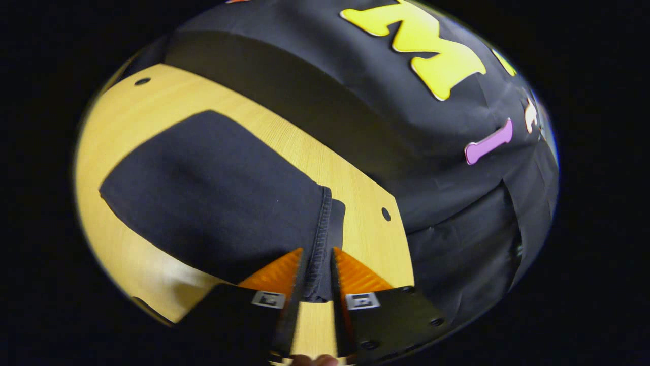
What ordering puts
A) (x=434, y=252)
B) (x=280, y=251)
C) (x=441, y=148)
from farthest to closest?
1. (x=434, y=252)
2. (x=441, y=148)
3. (x=280, y=251)

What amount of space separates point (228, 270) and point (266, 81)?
40.1 cm

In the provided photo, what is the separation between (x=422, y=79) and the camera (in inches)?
9.64

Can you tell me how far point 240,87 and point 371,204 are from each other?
0.508 meters

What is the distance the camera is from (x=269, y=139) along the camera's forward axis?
12.45 inches

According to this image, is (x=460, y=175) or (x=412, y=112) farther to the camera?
(x=460, y=175)

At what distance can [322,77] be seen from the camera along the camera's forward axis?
0.894 feet

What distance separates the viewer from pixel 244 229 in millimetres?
140

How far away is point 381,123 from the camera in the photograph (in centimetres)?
35.9

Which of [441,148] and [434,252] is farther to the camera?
[434,252]

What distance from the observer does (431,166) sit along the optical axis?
1.558 feet

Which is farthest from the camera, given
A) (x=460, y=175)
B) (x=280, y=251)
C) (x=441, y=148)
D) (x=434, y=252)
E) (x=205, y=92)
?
(x=434, y=252)

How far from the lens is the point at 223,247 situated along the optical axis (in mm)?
115

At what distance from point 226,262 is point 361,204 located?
356 millimetres

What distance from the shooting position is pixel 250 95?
31.8cm

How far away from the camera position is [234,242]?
12.6 centimetres

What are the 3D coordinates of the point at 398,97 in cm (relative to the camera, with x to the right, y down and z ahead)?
(17.3, -23.2, 29.6)

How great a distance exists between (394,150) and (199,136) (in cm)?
45.9

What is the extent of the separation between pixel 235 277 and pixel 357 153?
0.437 metres

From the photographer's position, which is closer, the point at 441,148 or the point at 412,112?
the point at 412,112

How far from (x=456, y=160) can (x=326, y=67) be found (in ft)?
1.788

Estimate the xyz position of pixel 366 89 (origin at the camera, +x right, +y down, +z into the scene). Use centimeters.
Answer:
(9.4, -23.9, 28.9)

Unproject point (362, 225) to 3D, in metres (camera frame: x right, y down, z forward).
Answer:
(0.091, 0.107, 0.367)
